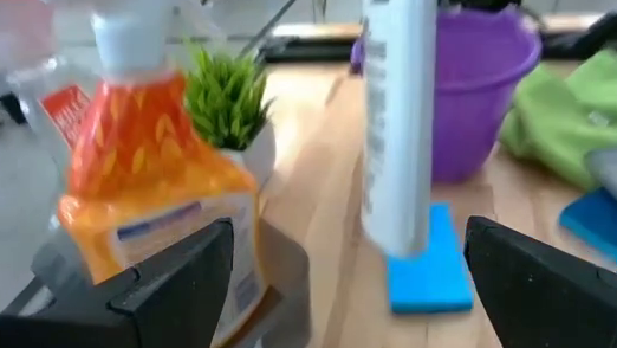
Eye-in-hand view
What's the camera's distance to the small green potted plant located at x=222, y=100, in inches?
It's roughly 14.0 in from the lens.
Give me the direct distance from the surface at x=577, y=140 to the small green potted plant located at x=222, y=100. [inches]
Approximately 14.1 in.
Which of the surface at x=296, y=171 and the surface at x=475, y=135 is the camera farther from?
the surface at x=296, y=171
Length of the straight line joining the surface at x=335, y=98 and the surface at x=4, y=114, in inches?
Estimated: 119.6 in.
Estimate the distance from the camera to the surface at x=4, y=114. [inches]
105.4 in, roughly.
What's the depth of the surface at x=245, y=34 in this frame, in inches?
124.2 in.
